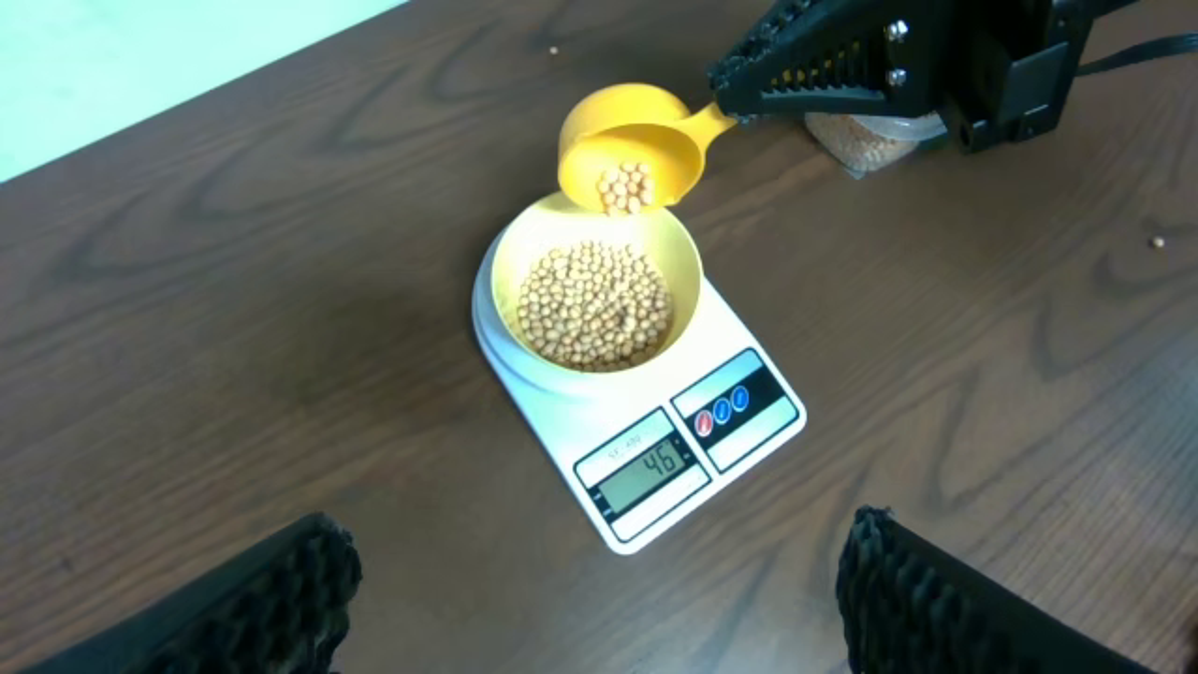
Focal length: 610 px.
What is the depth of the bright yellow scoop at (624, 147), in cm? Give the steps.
Actual span ~ 6.1 cm
Opposite edges: (560, 147), (706, 147)
Apparent span = 706 - 560 = 146 px
Distance = focal length * actual span / apparent span = 610 * 6.1 / 146 = 25.5 cm
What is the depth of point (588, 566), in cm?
36.4
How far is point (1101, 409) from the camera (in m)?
0.420
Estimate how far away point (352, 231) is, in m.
0.444
